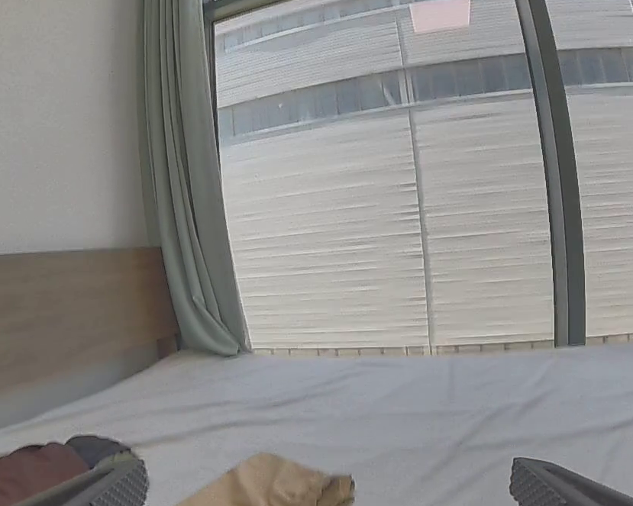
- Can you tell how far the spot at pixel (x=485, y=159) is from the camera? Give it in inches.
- roughly 57.7 inches
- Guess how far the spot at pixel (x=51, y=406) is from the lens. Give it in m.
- roughly 1.063 metres
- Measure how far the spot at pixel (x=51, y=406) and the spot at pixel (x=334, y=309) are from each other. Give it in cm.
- roughly 110.3 centimetres
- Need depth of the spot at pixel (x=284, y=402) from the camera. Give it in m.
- roughly 1.040 metres
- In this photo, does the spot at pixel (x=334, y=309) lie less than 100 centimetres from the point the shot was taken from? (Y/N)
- N
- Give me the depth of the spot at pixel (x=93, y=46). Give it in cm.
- roughly 142.6 centimetres
